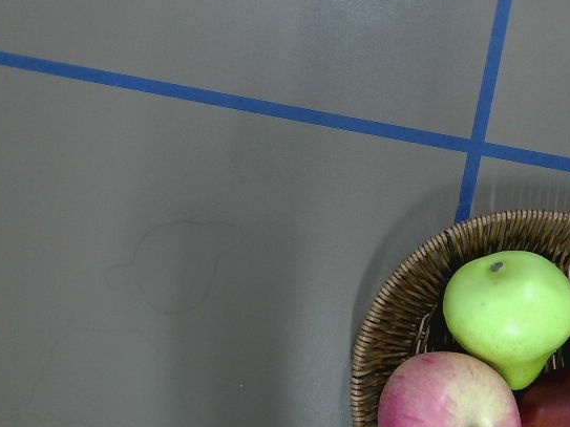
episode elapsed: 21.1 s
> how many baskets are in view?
There is one basket.
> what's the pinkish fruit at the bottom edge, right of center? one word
Apple
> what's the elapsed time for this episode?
21.1 s
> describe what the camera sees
A wicker basket of fruit sits in the lower right on a grey surface marked with crossing blue lines.
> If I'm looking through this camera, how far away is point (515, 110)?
343 millimeters.
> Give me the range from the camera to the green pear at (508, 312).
277 millimeters.
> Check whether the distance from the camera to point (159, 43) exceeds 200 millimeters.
Yes.
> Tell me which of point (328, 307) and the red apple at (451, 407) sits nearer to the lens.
The red apple at (451, 407).
